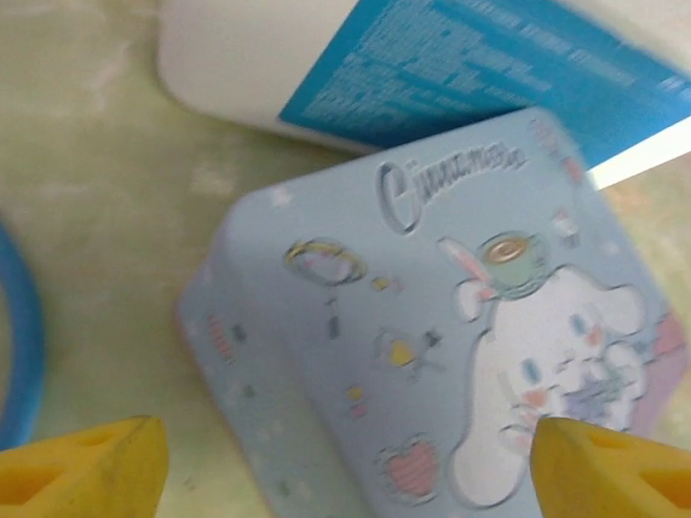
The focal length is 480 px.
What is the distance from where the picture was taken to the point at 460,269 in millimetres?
147

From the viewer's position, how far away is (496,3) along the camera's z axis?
15.1 centimetres

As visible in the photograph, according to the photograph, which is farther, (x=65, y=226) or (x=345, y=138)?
(x=345, y=138)

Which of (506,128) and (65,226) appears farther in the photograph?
(506,128)

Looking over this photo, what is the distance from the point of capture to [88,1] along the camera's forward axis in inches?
7.93

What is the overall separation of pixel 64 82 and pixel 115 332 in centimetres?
10.1

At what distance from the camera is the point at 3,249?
14.7cm

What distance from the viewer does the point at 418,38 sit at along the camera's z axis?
164 mm

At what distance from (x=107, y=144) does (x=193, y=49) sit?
1.95 inches

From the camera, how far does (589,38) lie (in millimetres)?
168

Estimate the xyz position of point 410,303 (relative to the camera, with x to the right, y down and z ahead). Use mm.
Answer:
(18, 12, 132)

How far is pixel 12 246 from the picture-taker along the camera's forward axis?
5.86 inches

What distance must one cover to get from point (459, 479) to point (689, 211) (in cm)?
46.0

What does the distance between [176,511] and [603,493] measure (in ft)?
0.427

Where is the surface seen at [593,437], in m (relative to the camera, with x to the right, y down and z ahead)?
(0.042, 0.030, 0.079)

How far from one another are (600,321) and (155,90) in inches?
7.92

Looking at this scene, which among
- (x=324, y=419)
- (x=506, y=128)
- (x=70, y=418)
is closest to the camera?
(x=324, y=419)

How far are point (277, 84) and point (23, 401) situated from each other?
138mm

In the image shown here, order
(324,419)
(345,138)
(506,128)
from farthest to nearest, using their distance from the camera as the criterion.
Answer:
(345,138), (506,128), (324,419)

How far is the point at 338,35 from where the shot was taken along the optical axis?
162 mm

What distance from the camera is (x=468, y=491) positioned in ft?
0.392

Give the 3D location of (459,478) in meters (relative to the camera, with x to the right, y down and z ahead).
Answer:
(0.029, 0.056, 0.120)
